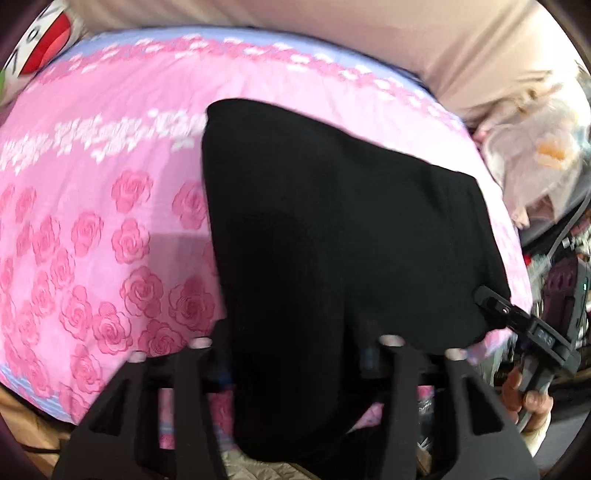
1. How far is the spot at pixel (125, 170) from where the picture was taken?
14.4 cm
2. What is the depth value of the spot at pixel (191, 221)?
14.7 cm
3. Find the distance between the spot at pixel (337, 60) and the camera.
38.8 cm
